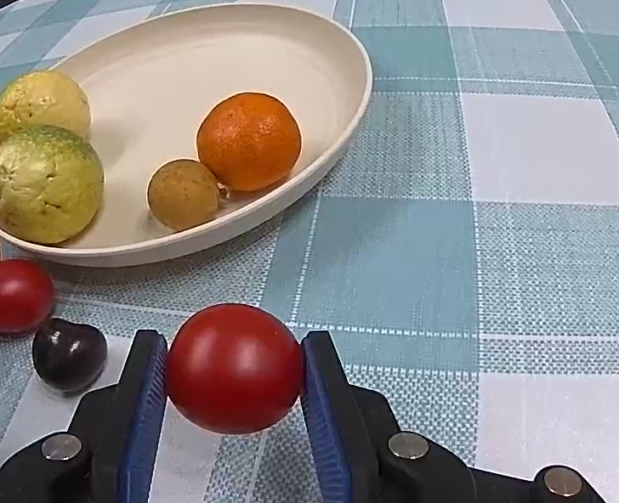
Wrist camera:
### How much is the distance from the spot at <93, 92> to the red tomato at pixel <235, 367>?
27.1 cm

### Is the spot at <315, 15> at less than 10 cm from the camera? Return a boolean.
false

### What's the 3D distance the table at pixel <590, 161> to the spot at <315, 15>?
17.4 cm

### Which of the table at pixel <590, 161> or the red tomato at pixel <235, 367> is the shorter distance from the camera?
the red tomato

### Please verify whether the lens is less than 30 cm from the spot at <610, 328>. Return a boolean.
true

